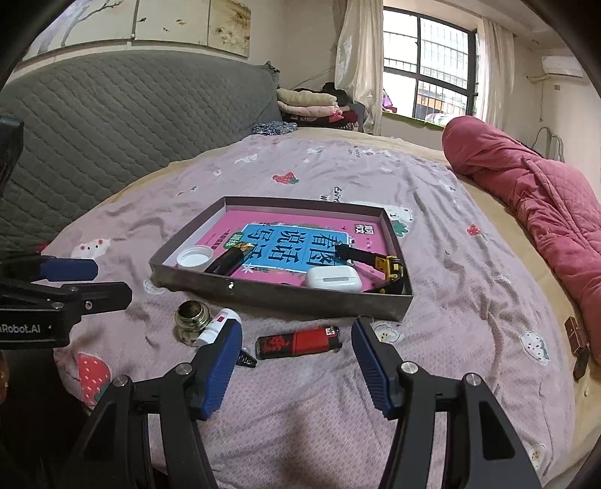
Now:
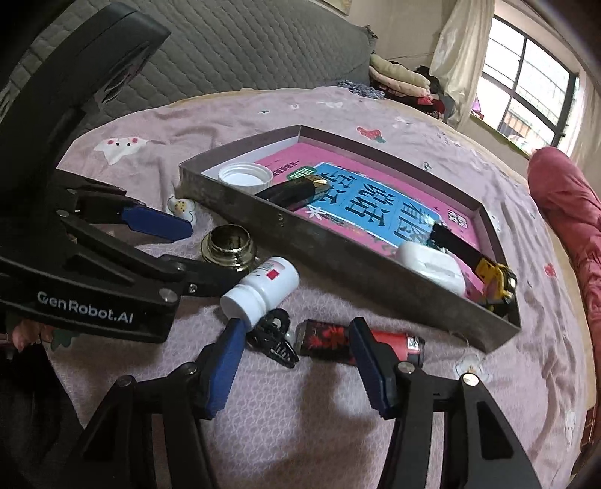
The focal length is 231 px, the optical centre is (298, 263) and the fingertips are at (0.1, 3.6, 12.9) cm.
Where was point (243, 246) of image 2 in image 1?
[199, 312]
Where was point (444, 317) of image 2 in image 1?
[348, 309]
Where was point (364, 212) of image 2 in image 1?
[282, 256]
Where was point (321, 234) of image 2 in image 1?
[250, 285]
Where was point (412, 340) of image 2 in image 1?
[329, 329]
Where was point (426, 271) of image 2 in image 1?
[326, 284]
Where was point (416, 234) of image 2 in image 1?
[324, 257]
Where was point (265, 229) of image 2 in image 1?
[216, 292]
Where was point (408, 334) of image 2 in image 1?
[326, 327]
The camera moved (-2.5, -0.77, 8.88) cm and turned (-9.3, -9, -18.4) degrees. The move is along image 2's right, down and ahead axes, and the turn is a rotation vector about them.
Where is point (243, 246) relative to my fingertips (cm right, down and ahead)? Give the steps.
Same point in image 1: (199, 312)
Lens distortion: small
With the camera's turn undone = (199, 312) rotated by (9.3, 9, 18.4) degrees = (236, 247)
Parallax in x = 236 - 243 = -7 px, too small to triangulate
Estimated depth ≈ 14.0 cm
Right of the camera = (x - centre x) · depth / focal length = (243 - 298) · 14.0 / 231 = -3.3 cm
Down from the camera = (y - centre y) · depth / focal length = (246 - 263) · 14.0 / 231 = -1.0 cm
Offset = (right, down, depth) - fingertips = (-3.3, -1.0, 14.0) - (0.1, 3.6, 12.9) = (-3.4, -4.6, 1.1) cm
If I closed now, would that point be between the fingertips? no
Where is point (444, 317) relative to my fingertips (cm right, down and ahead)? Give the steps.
Same point in image 1: (348, 309)
Lens distortion: too large to triangulate
Estimated depth ≈ 12.7 cm
Right of the camera ≈ 9.6 cm
Down from the camera ≈ 3.6 cm
Offset = (right, down, depth) - fingertips = (9.6, 3.6, 12.7) - (0.1, 3.6, 12.9) = (9.5, 0.0, -0.2) cm
If I closed now, would that point be between the fingertips? no
